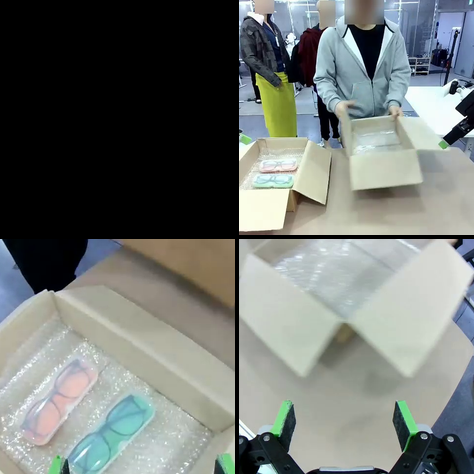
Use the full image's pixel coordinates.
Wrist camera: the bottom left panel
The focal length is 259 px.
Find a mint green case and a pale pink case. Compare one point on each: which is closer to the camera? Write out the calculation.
Mint green case: pixel (110, 435), depth ≈ 38.1 cm
Pale pink case: pixel (59, 400), depth ≈ 43.3 cm
Comparison: 38.1 < 43.3
Answer: mint green case
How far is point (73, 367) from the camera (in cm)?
45.3
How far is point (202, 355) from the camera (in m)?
0.380
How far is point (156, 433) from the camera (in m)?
0.416
